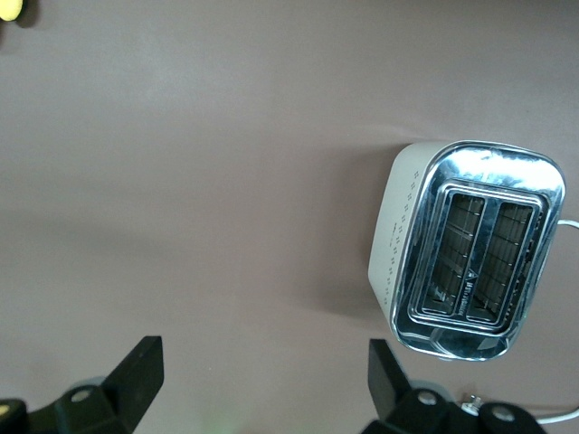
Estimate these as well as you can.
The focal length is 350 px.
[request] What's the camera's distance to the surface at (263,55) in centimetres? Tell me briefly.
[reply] Roughly 51.7 centimeters.
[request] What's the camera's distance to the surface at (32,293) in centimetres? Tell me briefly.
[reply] Roughly 60.8 centimeters.
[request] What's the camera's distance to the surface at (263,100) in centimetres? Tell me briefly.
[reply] Roughly 52.9 centimeters.
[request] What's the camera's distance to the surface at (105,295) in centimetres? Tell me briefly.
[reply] Roughly 60.3 centimeters.
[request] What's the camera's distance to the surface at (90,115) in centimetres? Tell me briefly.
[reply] Roughly 54.4 centimeters.
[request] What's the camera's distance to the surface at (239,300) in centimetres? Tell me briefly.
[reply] Roughly 59.5 centimeters.
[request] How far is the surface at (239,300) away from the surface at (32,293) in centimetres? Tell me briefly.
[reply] Best guess: 36.7 centimeters.
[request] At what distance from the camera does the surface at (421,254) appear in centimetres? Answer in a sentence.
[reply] It's about 38.3 centimeters away.
